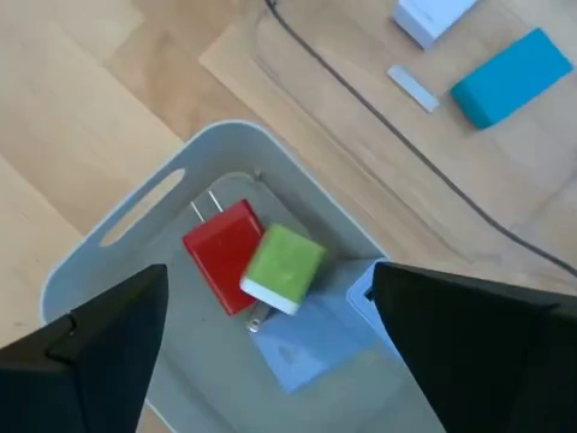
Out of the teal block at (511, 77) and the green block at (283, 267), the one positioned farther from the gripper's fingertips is the teal block.
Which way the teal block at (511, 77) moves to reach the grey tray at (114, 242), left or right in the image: left.
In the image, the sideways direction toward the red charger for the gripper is left.
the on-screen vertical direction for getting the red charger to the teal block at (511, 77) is up
